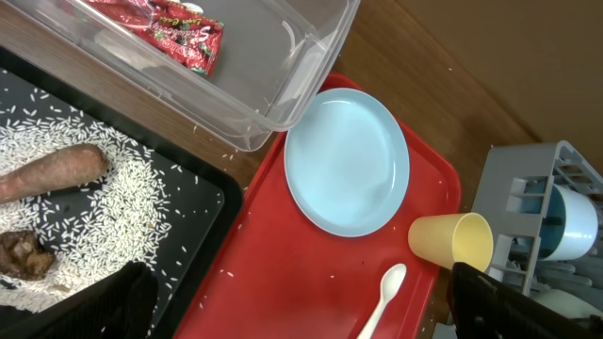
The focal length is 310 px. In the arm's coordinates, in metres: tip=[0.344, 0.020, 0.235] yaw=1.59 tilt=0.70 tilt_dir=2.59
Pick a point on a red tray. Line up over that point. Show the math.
Red tray: at (289, 287)
Where the gripper would land: (201, 227)
Offset right in the picture ~ 0.101 m
Offset up in the picture ~ -0.070 m
Picture right, in the arm's axes = (cos(yaw), sin(yaw)) = (cos(1.59), sin(1.59)) = (-0.019, 1.000)
Picture up, in the arm's axes = (-sin(yaw), cos(yaw)) = (-1.000, -0.019)
Move = offset right * picture right + offset up * picture up = 0.101 * (-0.019, 1.000) + (-0.070) * (-1.000, -0.019) = (0.068, 0.102) m
Target = tip + move = (0.344, 0.020) + (0.068, 0.102) = (0.412, 0.122) m
Distance to move = sqrt(0.068**2 + 0.102**2) = 0.123 m
Lined up to begin with (within 0.02 m)? 0.123 >= 0.02, so no
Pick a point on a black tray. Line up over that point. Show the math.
Black tray: at (200, 230)
Where the gripper would land: (201, 227)
Offset right in the picture ~ -0.002 m
Offset up in the picture ~ -0.003 m
Picture right, in the arm's axes = (cos(yaw), sin(yaw)) = (cos(1.59), sin(1.59)) = (-0.019, 1.000)
Picture up, in the arm's axes = (-sin(yaw), cos(yaw)) = (-1.000, -0.019)
Move = offset right * picture right + offset up * picture up = -0.002 * (-0.019, 1.000) + (-0.003) * (-1.000, -0.019) = (0.003, -0.002) m
Target = tip + move = (0.344, 0.020) + (0.003, -0.002) = (0.347, 0.018) m
Distance to move = sqrt(0.003**2 + (-0.002)**2) = 0.004 m
Lined up to begin with (within 0.02 m)? 0.004 < 0.02, so yes
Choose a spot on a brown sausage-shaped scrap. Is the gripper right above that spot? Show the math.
Brown sausage-shaped scrap: at (73, 165)
Where the gripper would land: (201, 227)
Offset right in the picture ~ -0.107 m
Offset up in the picture ~ 0.054 m
Picture right, in the arm's axes = (cos(yaw), sin(yaw)) = (cos(1.59), sin(1.59)) = (-0.019, 1.000)
Picture up, in the arm's axes = (-sin(yaw), cos(yaw)) = (-1.000, -0.019)
Move = offset right * picture right + offset up * picture up = -0.107 * (-0.019, 1.000) + 0.054 * (-1.000, -0.019) = (-0.052, -0.108) m
Target = tip + move = (0.344, 0.020) + (-0.052, -0.108) = (0.292, -0.088) m
Distance to move = sqrt((-0.052)**2 + (-0.108)**2) = 0.120 m
Lined up (within 0.02 m)? 0.120 >= 0.02, so no
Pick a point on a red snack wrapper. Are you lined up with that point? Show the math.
Red snack wrapper: at (183, 33)
Where the gripper would land: (201, 227)
Offset right in the picture ~ -0.031 m
Offset up in the picture ~ 0.189 m
Picture right, in the arm's axes = (cos(yaw), sin(yaw)) = (cos(1.59), sin(1.59)) = (-0.019, 1.000)
Picture up, in the arm's axes = (-sin(yaw), cos(yaw)) = (-1.000, -0.019)
Move = offset right * picture right + offset up * picture up = -0.031 * (-0.019, 1.000) + 0.189 * (-1.000, -0.019) = (-0.188, -0.035) m
Target = tip + move = (0.344, 0.020) + (-0.188, -0.035) = (0.156, -0.015) m
Distance to move = sqrt((-0.188)**2 + (-0.035)**2) = 0.191 m
Lined up (within 0.02 m)? 0.191 >= 0.02, so no
